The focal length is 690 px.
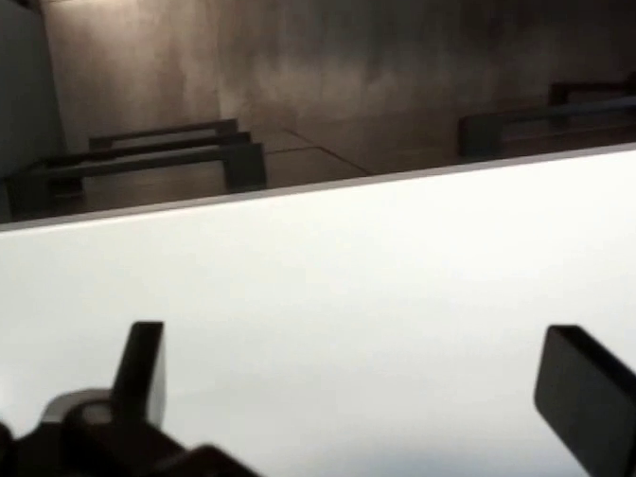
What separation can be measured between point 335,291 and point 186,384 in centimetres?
12.8

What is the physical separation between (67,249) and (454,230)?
0.27 meters

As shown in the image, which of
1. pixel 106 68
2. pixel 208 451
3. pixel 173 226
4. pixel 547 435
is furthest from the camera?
pixel 106 68

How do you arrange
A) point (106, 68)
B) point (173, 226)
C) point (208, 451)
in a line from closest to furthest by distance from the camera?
point (208, 451)
point (173, 226)
point (106, 68)

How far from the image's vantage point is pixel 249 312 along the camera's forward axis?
0.49 metres

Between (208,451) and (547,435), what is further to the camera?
(547,435)

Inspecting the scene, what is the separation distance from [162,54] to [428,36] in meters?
0.48

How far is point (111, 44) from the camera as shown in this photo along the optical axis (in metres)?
1.21

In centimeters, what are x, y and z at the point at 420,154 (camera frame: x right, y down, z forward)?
(8.8, -7.3, 63.8)

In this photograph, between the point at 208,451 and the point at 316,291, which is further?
the point at 316,291

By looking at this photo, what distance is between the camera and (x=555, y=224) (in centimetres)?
51.9

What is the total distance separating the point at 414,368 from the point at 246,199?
0.18m

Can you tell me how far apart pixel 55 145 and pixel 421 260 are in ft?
2.73

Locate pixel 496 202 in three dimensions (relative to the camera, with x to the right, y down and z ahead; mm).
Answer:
(122, -24, 508)

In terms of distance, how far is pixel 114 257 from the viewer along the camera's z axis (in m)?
0.47

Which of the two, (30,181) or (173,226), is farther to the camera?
(30,181)

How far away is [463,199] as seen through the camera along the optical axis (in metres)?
0.50

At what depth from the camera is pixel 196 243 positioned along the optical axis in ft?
1.56

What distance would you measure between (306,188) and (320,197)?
0.01 meters

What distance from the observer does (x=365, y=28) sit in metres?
1.28

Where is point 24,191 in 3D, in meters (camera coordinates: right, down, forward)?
(-0.251, -0.041, 0.568)

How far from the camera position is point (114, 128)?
4.091 ft

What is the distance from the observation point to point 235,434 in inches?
20.17
